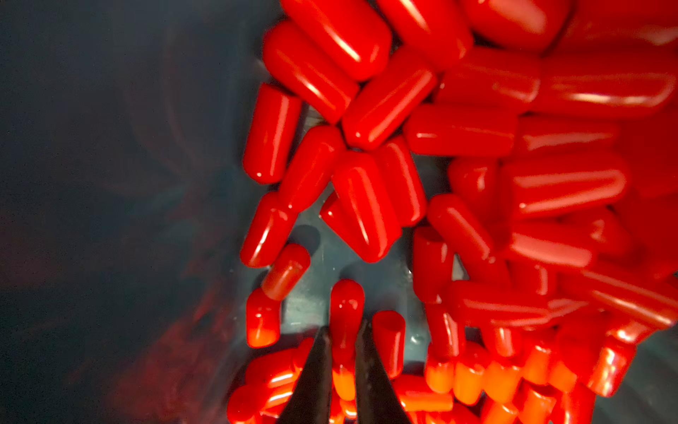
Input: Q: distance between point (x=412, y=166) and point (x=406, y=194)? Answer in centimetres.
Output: 0.7 cm
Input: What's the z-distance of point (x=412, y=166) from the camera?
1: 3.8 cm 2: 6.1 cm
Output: 2
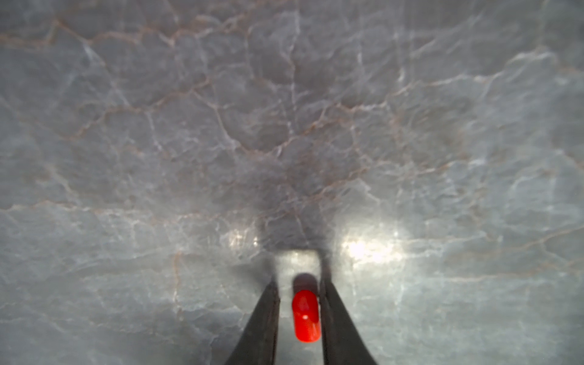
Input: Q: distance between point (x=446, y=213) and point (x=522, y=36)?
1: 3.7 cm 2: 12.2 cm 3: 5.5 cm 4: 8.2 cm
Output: 3
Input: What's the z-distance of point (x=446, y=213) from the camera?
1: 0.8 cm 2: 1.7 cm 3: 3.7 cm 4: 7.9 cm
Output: 4
